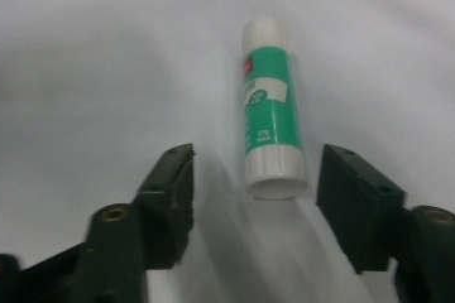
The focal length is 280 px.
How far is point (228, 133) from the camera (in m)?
0.143
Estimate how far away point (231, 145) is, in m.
0.139
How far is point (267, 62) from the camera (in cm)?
13.1
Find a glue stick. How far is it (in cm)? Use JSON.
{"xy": [276, 167], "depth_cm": 10.5}
